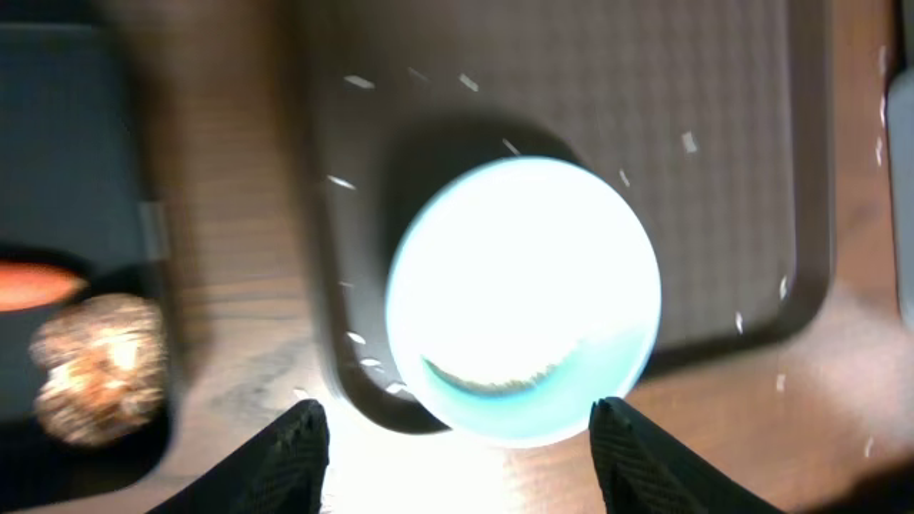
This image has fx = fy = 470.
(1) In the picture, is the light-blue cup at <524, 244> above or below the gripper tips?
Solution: above
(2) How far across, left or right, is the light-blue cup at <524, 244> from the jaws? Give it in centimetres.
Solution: 3.1 centimetres to the right
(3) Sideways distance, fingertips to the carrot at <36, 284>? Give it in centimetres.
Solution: 16.3 centimetres to the left
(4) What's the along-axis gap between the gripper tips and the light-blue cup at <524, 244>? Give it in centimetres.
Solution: 12.8 centimetres
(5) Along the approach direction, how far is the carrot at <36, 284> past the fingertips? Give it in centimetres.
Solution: 8.3 centimetres
